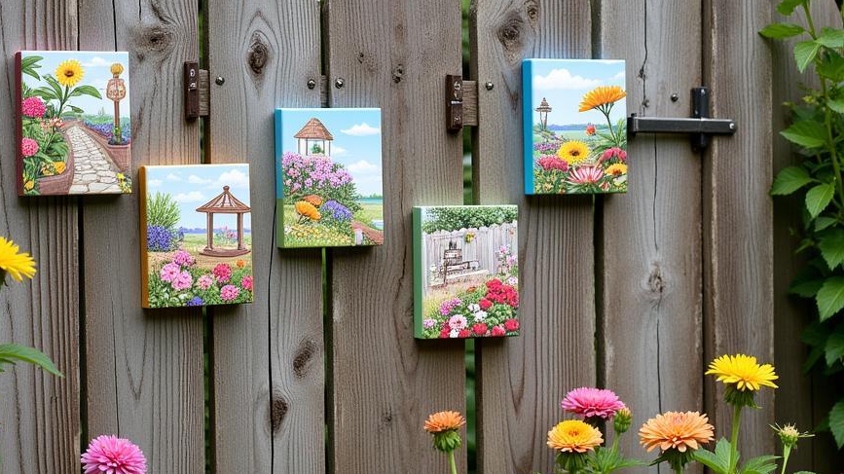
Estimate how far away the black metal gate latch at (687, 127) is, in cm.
321.7
